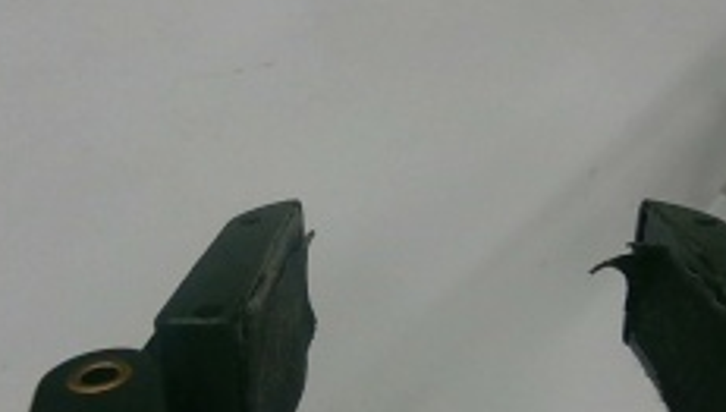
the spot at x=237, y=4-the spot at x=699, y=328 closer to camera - the spot at x=699, y=328
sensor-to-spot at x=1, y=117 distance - 30.5 centimetres
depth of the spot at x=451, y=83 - 32.4 centimetres
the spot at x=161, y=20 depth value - 34.5 centimetres
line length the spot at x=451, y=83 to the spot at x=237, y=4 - 11.5 centimetres
